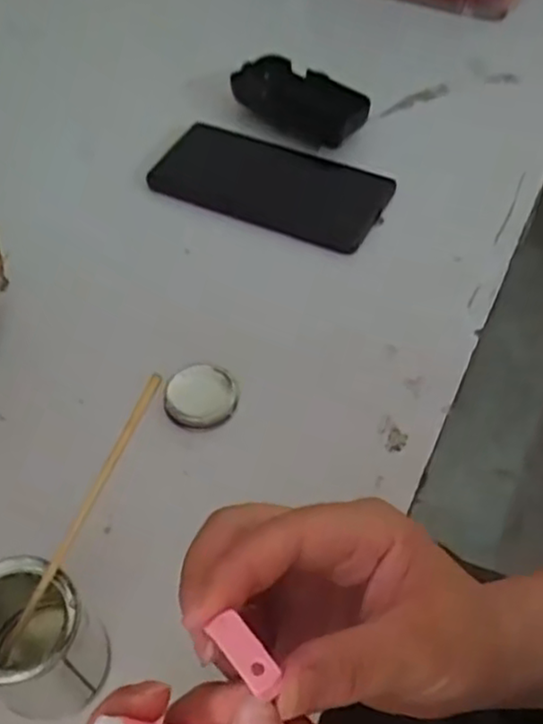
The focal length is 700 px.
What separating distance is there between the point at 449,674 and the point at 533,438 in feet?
3.369

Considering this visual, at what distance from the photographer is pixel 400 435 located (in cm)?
38.1

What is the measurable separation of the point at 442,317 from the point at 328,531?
24.4 centimetres

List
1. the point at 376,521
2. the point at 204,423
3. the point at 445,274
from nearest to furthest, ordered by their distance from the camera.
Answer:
the point at 376,521 → the point at 204,423 → the point at 445,274

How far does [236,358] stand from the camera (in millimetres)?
509

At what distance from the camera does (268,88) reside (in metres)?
0.568

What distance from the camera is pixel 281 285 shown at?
476mm

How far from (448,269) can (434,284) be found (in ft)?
0.058

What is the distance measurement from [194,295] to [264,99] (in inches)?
6.83

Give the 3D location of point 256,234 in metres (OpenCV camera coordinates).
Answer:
(-0.010, -0.082, 0.478)

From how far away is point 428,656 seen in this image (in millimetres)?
216

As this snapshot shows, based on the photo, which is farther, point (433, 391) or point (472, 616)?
point (433, 391)

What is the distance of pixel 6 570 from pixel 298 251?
0.278 meters

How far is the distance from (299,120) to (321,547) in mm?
413

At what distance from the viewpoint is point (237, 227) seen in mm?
481

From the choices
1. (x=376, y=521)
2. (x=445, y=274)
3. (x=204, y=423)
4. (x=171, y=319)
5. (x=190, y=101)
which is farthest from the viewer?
(x=190, y=101)

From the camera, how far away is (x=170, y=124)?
0.583 meters

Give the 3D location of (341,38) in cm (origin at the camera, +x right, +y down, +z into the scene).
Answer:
(6.7, -31.3, 73.8)

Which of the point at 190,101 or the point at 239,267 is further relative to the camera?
the point at 190,101

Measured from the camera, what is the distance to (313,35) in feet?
2.451

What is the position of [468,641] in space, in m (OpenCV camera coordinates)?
(0.065, 0.093, 0.227)

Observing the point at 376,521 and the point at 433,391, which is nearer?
the point at 376,521

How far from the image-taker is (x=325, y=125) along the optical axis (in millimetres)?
545
